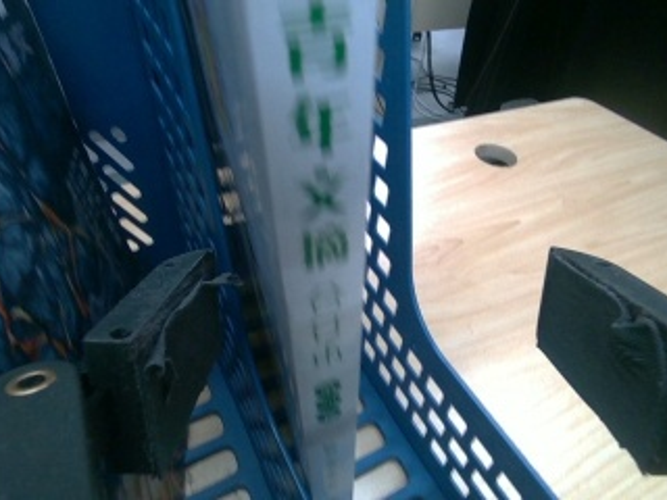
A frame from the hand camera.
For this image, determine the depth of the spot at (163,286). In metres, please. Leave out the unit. 0.081
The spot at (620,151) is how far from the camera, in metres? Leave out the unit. 0.556
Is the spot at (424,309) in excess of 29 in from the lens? Nope.
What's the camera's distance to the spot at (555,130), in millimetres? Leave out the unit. 583
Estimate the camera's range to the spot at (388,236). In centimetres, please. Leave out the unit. 22.1
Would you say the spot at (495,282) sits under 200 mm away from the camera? Nope.
